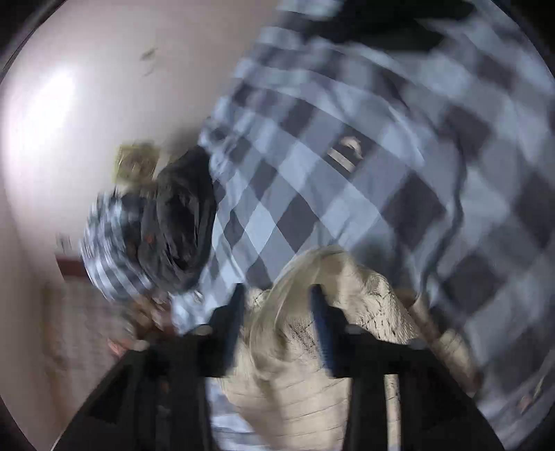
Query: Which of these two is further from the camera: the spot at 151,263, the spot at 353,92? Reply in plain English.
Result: Probably the spot at 151,263.
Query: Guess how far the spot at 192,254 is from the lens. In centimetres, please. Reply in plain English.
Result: Approximately 66.5 centimetres.
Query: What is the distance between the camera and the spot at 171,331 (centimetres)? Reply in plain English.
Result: About 223.3 centimetres.
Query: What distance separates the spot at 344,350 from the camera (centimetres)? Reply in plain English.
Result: Roughly 6.6 centimetres from the viewpoint.
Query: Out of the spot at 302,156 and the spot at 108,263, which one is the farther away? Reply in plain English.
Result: It's the spot at 108,263.
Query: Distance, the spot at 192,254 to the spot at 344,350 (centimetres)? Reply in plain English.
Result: Roughly 67.2 centimetres.
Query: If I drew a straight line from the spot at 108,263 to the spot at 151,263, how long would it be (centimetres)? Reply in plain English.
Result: Best guess: 91.4 centimetres.
